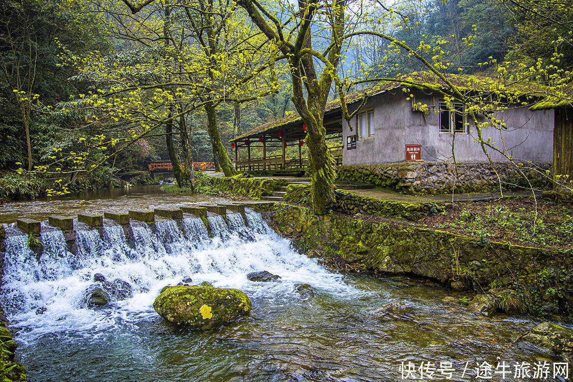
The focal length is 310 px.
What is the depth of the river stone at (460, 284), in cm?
652.7
